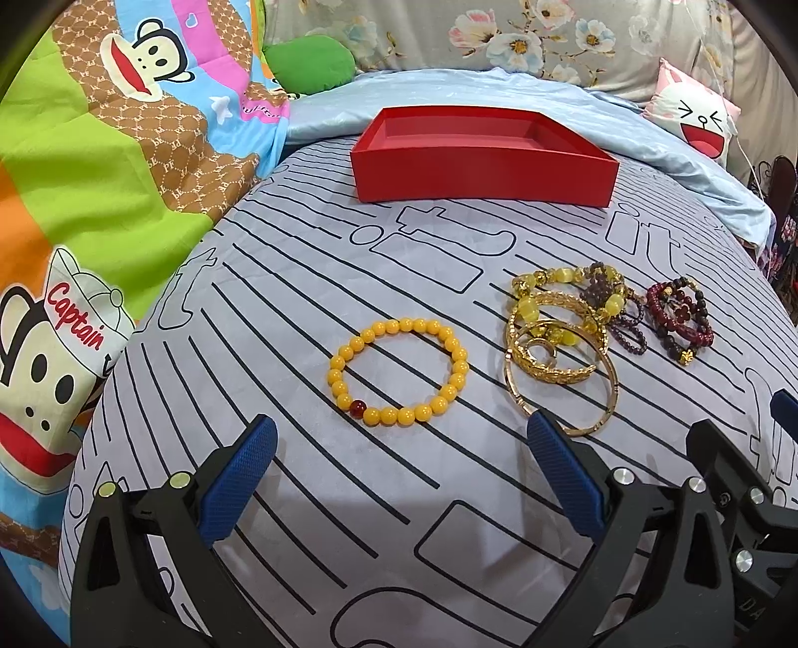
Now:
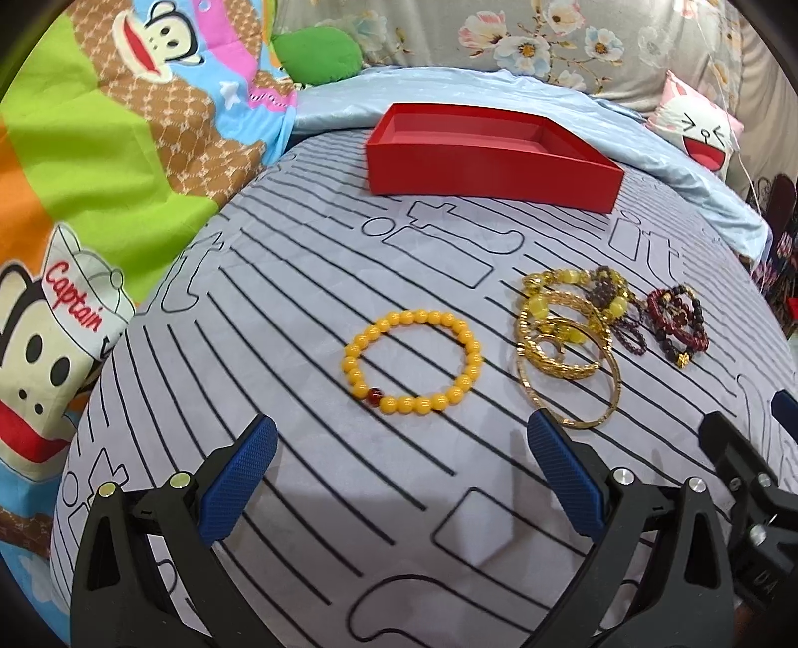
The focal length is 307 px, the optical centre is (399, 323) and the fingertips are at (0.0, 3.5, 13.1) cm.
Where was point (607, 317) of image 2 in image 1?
[602, 316]
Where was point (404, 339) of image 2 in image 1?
[389, 348]
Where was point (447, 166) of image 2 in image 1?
[435, 169]
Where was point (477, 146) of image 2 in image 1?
[469, 146]
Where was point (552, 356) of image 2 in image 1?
[543, 361]
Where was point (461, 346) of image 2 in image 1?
[447, 354]
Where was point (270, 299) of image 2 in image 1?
[260, 313]
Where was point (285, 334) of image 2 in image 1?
[273, 347]
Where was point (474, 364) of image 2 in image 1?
[460, 372]
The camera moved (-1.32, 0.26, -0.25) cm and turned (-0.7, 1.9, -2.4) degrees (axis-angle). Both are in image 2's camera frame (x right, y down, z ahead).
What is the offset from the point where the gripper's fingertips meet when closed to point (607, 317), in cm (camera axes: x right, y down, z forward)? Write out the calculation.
In image 1: (602, 316)
Lens distortion: too large to triangulate
Depth by eye ≈ 14.5 cm
Right of the camera ≈ 11.8 cm
Down from the camera ≈ -0.4 cm
Offset = (right, down, depth) − fingertips = (11.8, -0.4, 14.5) − (0.0, 3.5, 13.1) = (11.8, -3.9, 1.4) cm
Between the fingers? no
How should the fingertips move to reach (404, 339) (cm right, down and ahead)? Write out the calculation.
In image 1: (389, 348)
Lens distortion: small
Corrected for the turn = (389, 348) rotated by (0.7, -1.9, 2.4) degrees = (378, 344)
Parallax in x = 378 − 404 = -26 px
Pixels from centre = 378 − 399 = -21 px
Depth = (focal length × move right − pixels from centre × move ahead) ÷ parallax = (307 × (-1.32) − (-21) × (-0.25)) ÷ (-26) = (-405.24 − 5.25) ÷ (-26) = -410.49 ÷ (-26) = 15.8 cm
Right of the camera = (x − centre x) × depth ÷ focal length = (404 − 399) × 15.8 ÷ 307 = 0.3 cm
Down from the camera = (y − centre y) × depth ÷ focal length = (339 − 323) × 15.8 ÷ 307 = 0.8 cm
Offset = (right, down, depth) − fingertips = (0.3, 0.8, 15.8) − (0.0, 3.5, 13.1) = (0.3, -2.7, 2.7) cm
Between the fingers? no
